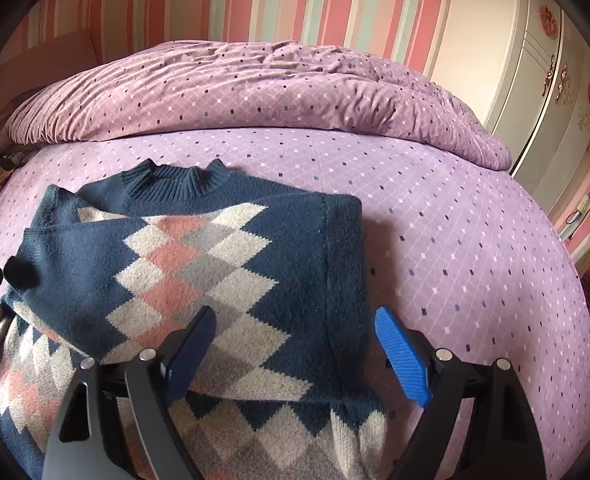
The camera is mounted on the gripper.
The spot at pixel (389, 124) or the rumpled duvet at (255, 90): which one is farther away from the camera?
the spot at pixel (389, 124)
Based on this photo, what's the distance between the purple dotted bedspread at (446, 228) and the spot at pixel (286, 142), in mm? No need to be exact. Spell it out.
three hundred seven millimetres
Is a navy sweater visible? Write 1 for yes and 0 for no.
1
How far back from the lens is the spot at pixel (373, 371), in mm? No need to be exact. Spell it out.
one hundred seventy-six millimetres
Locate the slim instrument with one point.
no slim instrument visible
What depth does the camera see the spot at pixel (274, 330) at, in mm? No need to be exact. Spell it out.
one hundred sixty-five millimetres
